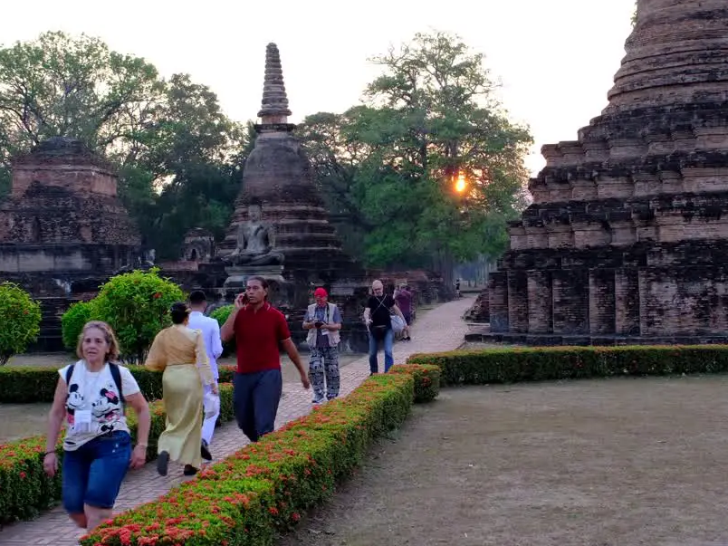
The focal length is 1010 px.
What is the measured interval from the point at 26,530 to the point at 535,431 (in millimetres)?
5479

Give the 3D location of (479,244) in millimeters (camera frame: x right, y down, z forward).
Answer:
(4984, -1209, 43331)

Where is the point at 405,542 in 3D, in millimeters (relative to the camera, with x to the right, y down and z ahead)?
(264, 1729, 6406)

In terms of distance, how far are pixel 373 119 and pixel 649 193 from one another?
24.0 metres

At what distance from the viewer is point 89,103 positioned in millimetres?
52576

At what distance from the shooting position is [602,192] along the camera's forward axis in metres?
21.6

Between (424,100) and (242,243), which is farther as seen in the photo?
(424,100)

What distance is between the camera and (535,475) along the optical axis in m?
8.37

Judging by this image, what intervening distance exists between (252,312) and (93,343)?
295cm

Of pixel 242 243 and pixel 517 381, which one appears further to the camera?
pixel 242 243

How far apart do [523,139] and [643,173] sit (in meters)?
24.0

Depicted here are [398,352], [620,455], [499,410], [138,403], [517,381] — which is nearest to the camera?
[138,403]

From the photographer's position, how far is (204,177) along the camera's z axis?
5335 centimetres

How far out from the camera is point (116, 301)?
60.2ft

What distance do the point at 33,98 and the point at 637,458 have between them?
4772 centimetres

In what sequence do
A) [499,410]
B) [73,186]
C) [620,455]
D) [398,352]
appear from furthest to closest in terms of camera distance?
[73,186], [398,352], [499,410], [620,455]

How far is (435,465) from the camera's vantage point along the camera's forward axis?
9006mm

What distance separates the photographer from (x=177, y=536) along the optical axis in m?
5.08

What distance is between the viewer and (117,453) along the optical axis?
5712 mm

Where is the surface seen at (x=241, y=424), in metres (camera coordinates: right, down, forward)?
(-1.08, 1.33, 8.81)

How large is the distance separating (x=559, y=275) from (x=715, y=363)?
5.10 metres

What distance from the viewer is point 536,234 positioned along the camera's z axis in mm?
22383
